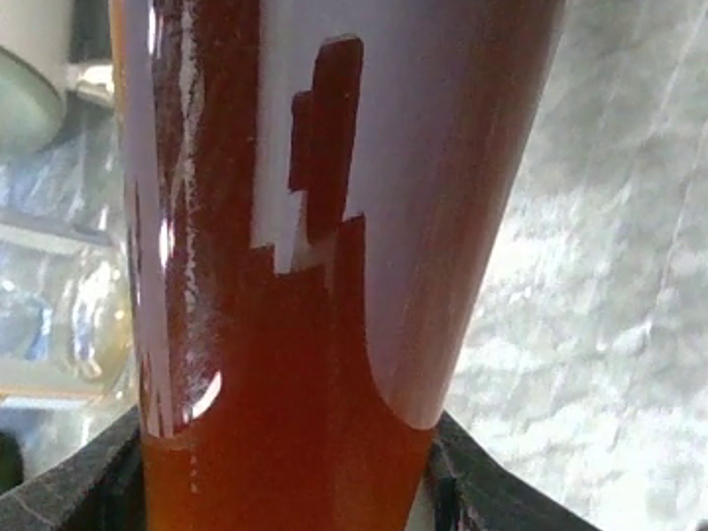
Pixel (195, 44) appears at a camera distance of 4 inches.
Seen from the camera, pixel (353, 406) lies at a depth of 4 inches.
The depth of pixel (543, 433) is 10 inches.
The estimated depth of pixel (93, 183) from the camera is 19 inches.
